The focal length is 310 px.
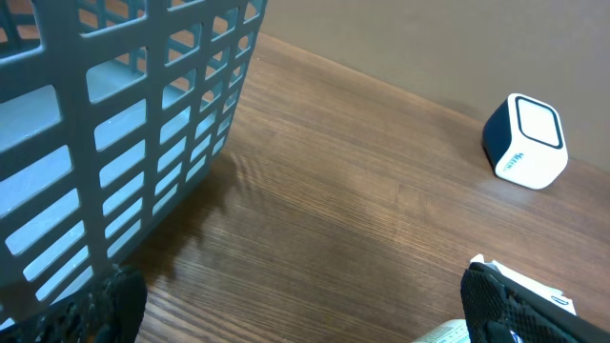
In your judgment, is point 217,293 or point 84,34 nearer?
point 84,34

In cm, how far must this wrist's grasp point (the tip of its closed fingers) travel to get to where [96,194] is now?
9.8

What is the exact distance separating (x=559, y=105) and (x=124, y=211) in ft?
2.212

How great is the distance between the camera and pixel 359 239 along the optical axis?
0.299 meters

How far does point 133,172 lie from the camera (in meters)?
0.150

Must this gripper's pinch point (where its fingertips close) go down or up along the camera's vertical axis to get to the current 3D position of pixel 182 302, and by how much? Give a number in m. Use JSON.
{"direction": "down", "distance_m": 0.057}

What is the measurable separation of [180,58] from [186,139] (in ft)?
0.208

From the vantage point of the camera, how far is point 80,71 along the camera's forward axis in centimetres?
9.0

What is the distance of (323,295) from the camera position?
0.810 ft

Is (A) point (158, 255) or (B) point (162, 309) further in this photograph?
(A) point (158, 255)

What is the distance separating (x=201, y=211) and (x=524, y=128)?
0.451 meters

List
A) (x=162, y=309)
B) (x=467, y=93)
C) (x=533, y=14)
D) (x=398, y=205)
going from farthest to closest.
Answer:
(x=467, y=93), (x=533, y=14), (x=398, y=205), (x=162, y=309)

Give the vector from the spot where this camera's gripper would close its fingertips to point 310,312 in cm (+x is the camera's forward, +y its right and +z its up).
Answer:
(13.9, 0.4, -7.3)

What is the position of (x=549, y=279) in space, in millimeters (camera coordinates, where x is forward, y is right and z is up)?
(335, 266, -118)

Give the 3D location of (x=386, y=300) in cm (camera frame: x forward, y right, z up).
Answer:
(26.1, 6.8, -10.9)

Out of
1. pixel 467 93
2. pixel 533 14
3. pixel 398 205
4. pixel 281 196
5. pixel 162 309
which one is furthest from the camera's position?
pixel 467 93

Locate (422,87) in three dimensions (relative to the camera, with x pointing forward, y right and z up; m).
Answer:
(0.579, 0.218, 0.160)

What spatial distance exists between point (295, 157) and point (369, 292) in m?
0.165

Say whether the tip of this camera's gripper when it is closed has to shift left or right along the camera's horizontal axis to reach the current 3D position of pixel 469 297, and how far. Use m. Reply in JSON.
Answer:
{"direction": "right", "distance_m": 0.048}

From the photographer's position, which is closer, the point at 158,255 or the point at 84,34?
the point at 84,34

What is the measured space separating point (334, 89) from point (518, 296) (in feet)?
1.513

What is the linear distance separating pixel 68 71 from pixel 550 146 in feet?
1.758

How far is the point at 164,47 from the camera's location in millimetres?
121

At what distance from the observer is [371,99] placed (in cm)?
51.5

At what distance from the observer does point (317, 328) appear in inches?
8.98

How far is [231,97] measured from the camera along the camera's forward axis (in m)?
0.231

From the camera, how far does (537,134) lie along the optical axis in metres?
0.438
